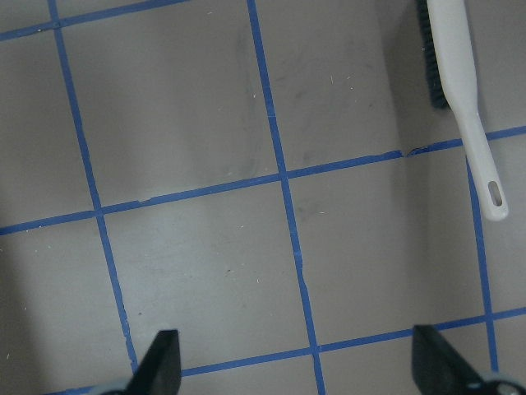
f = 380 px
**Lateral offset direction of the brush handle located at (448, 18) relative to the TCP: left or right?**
Pretty sure it's right.

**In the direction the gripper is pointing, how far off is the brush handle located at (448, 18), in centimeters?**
28.3 cm or so.

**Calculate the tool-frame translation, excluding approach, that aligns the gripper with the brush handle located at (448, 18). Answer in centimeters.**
It's 18.7 cm right and 22.8 cm up in the gripper's frame.

